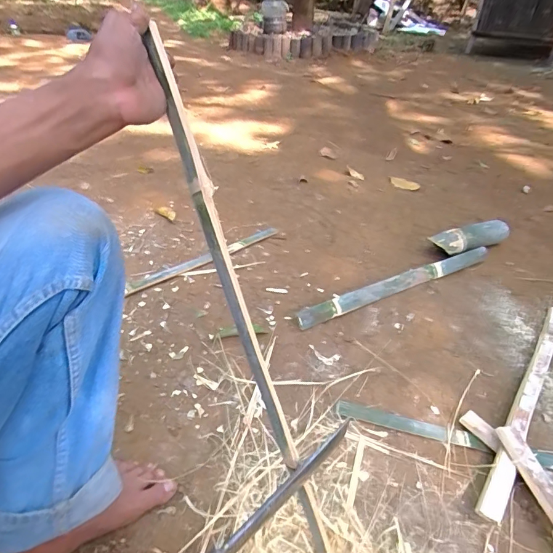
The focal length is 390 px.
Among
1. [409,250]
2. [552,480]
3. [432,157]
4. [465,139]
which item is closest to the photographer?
[552,480]

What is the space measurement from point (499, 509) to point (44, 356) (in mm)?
635

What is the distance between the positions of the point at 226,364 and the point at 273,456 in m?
0.21

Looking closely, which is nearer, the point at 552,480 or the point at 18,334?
the point at 18,334

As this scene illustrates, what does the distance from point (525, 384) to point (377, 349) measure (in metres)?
0.29

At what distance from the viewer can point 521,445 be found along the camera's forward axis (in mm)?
628

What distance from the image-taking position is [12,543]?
0.43m

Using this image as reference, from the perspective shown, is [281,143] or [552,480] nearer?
[552,480]

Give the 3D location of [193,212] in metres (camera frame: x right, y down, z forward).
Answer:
(-0.283, -0.218, 1.338)

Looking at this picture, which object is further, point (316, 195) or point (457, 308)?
point (316, 195)

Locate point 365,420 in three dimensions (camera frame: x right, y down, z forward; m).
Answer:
(0.159, 0.257, 0.699)

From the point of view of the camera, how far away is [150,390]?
2.376 ft

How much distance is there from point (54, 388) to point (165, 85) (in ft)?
1.11

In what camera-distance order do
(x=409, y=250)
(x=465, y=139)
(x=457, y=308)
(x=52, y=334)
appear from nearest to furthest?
(x=52, y=334)
(x=457, y=308)
(x=409, y=250)
(x=465, y=139)

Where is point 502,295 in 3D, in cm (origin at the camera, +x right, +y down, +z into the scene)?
(61.7, 5.1, 107.0)

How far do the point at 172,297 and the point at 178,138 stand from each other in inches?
21.73

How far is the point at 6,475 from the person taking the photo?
42.7cm

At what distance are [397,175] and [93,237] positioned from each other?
1.56 m

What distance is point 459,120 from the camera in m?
2.32

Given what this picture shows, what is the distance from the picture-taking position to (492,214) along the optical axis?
4.758ft

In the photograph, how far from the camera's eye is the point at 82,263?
0.38 meters

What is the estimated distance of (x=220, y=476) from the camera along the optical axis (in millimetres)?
608

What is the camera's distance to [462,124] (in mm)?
2286
